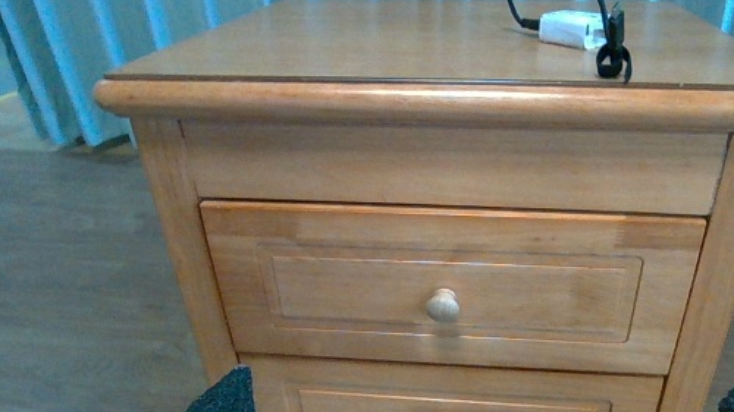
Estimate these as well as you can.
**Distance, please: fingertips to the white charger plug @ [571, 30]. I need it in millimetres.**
419 millimetres

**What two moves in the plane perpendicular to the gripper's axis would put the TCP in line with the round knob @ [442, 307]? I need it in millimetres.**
left 4 millimetres, down 186 millimetres

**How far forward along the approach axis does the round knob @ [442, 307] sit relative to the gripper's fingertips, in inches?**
11.4 inches

